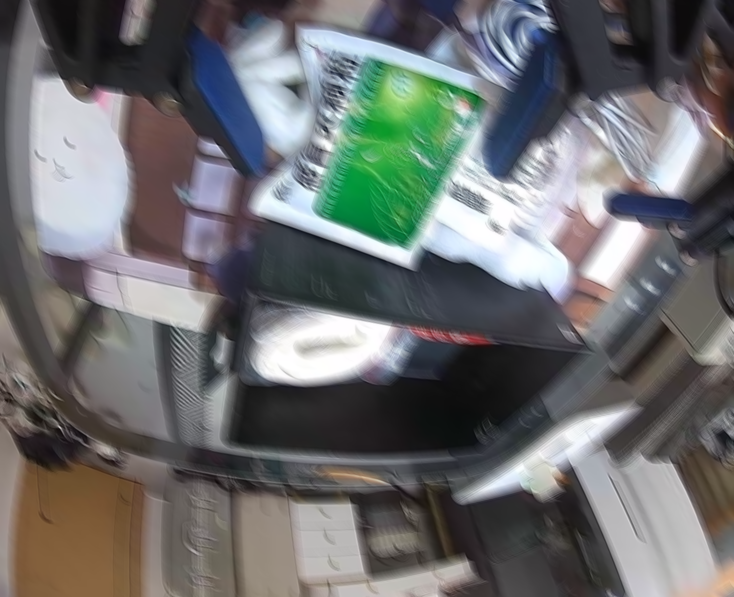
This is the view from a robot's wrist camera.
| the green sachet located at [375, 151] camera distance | 4.0 in |
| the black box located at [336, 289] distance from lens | 4.7 in |
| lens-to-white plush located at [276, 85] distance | 3.8 in |
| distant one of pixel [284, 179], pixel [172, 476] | pixel [172, 476] |
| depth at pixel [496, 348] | 8.9 in |
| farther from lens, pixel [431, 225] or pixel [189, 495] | pixel [189, 495] |
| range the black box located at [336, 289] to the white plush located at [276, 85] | 3.0 in |
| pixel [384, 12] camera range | 4.0 in |
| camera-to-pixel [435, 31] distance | 4.3 in |
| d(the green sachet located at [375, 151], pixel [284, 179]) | 1.5 in |
